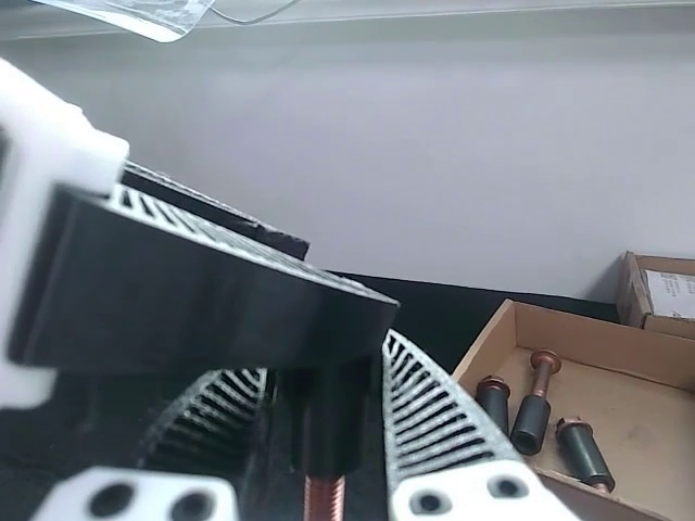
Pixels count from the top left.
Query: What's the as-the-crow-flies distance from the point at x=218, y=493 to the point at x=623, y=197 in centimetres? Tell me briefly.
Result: Best guess: 44.8 centimetres.
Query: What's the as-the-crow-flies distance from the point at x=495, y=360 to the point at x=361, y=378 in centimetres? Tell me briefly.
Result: Best guess: 27.2 centimetres.
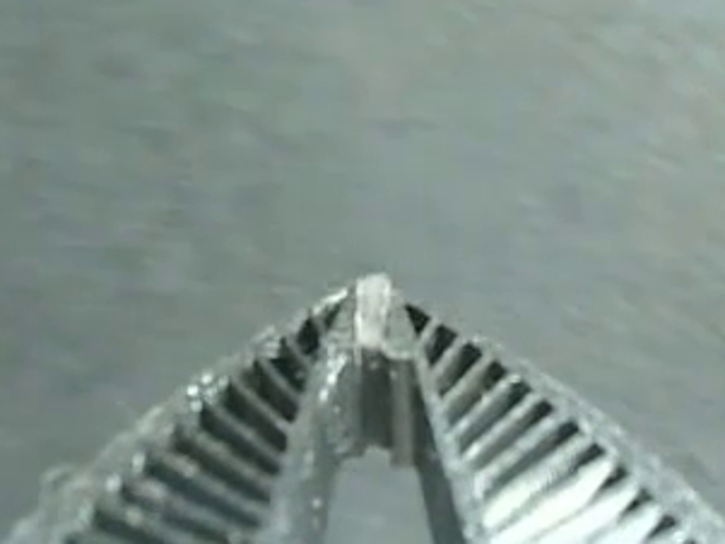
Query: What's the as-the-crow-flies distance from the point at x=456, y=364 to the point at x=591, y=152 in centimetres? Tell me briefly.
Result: Best guess: 6.2 centimetres.
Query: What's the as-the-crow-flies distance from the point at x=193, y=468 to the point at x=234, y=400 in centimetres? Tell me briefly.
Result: Best guess: 1.0 centimetres.
